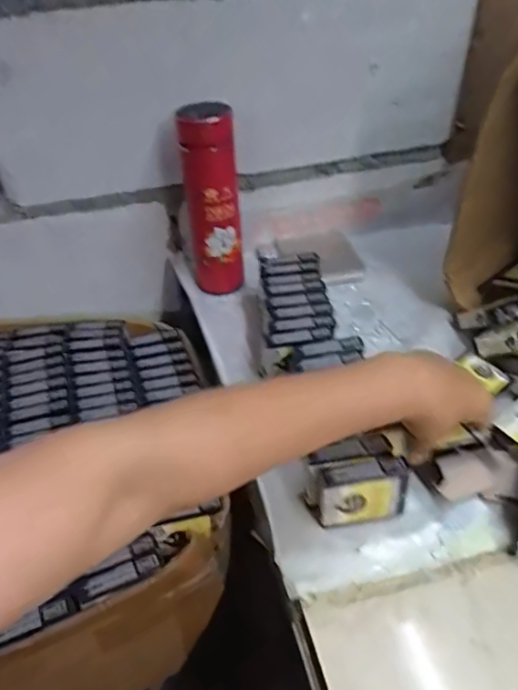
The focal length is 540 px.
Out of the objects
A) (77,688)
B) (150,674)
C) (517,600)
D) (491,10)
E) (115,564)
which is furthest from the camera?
(491,10)

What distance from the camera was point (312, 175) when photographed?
77.0cm

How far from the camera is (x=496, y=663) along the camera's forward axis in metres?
0.378

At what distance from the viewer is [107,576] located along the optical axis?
0.456m

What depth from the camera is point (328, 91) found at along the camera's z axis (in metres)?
0.713

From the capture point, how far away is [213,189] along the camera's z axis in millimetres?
634

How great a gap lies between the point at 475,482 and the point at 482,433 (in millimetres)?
65

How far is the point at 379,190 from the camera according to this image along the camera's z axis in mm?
796

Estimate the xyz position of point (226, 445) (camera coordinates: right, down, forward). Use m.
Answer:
(-0.020, 0.062, 0.335)

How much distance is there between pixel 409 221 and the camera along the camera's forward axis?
82.8 centimetres

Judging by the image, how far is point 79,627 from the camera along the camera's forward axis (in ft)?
1.442

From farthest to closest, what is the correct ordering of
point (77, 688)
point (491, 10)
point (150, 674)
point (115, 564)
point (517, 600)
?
point (491, 10) > point (150, 674) > point (77, 688) > point (115, 564) > point (517, 600)

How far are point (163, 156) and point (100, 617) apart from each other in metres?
0.537

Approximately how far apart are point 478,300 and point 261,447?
45.9 cm

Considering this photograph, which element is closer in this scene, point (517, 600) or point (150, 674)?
point (517, 600)

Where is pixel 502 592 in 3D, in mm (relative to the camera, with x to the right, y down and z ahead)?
(185, 189, 414)

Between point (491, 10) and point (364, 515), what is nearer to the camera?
point (364, 515)

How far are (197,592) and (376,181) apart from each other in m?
0.591

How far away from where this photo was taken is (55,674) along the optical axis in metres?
0.475

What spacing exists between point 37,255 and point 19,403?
210 mm

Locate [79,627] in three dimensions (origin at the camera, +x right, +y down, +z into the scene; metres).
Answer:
(-0.145, 0.228, 0.440)

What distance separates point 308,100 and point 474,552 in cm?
57.1
